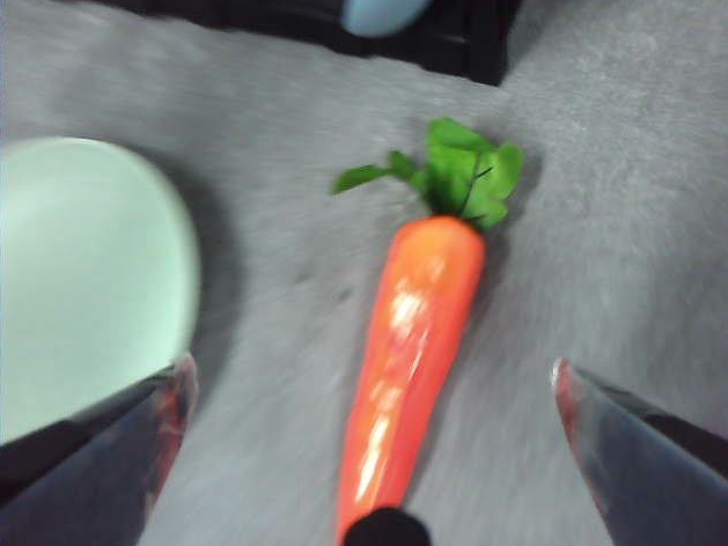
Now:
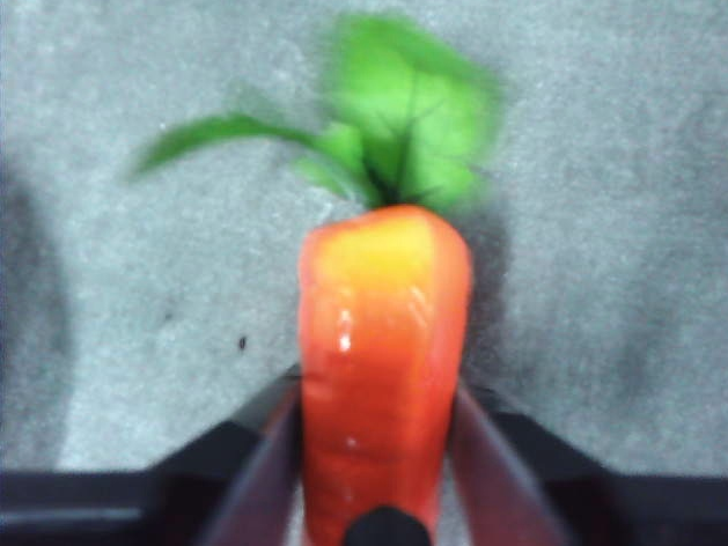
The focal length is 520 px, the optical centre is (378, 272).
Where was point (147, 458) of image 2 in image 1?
[284, 358]
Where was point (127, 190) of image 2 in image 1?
[283, 202]
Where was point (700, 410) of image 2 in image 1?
[617, 344]
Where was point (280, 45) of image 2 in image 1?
[379, 122]
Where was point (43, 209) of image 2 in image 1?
[230, 212]
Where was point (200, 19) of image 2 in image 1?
[333, 105]
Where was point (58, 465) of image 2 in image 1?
[227, 362]
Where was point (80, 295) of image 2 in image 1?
[250, 262]
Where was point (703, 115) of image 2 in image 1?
[633, 174]
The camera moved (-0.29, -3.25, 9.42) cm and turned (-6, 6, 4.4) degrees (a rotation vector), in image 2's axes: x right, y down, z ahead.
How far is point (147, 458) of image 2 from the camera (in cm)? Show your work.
Match in image 1: (284, 358)
Lens distortion: small
Corrected for the turn = (284, 358) rotated by (6, -6, -4.4) degrees = (233, 313)
Parallax in y = 313 − 458 = -145 px
Pixels from centre = 313 − 272 = 41 px
Depth = (focal length × move down − pixels from centre × move ahead) / parallax = (520 × (-3.25) − 41 × 9.42) / (-145) = (-1690 − 386.22) / (-145) = -2076.22 / (-145) = 14.3 cm
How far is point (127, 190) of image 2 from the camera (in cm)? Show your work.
Match in image 1: (283, 202)
Lens distortion: small
Corrected for the turn = (283, 202) rotated by (6, -6, -4.4) degrees = (215, 153)
Parallax in x = 215 − 127 = 88 px
Pixels from centre = 215 − 378 = -163 px
Depth = (focal length × move right − pixels from centre × move ahead) / parallax = (520 × (-0.29) − (-163) × 9.42) / 88 = (-150.8 − (-1535.46)) / 88 = 1384.66 / 88 = 15.7 cm
